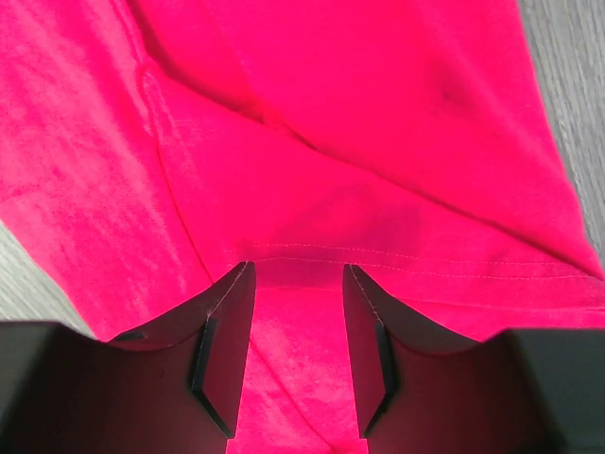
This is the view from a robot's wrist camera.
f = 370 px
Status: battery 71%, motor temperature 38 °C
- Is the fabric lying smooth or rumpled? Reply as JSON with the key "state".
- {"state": "rumpled"}
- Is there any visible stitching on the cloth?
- Yes, there is.
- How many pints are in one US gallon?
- 8 pints
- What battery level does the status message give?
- 71%
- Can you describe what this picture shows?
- A bright pinkish-red piece of fabric, possibly a garment, lies rumpled on a grey wood-grain surface, with two dark gripper fingers at the bottom of the view.
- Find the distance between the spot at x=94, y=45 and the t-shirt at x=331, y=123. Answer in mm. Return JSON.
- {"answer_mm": 94}
